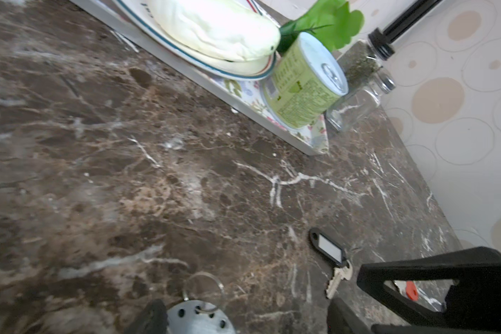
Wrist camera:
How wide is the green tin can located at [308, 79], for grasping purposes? 9.0 cm.
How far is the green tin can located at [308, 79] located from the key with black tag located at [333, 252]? 15.6 cm.
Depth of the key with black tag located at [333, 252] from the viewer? 22.3 cm.
